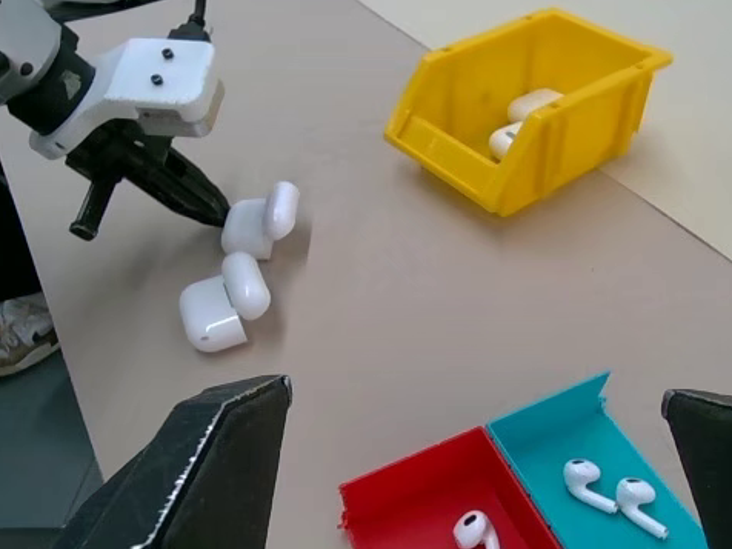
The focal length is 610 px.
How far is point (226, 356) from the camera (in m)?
0.344
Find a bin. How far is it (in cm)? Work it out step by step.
Position in the image: (465, 83)
Edge pixels: (427, 56), (622, 153)
Size in pixels = sqrt((622 - 427)^2 + (153 - 56)^2) = 218 px
Real size ≈ 15.9 cm
Depth = focal length * real size / size in pixels = 610 * 15.9 / 218 = 44.5 cm
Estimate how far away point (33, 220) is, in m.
0.432
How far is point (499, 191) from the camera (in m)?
0.386
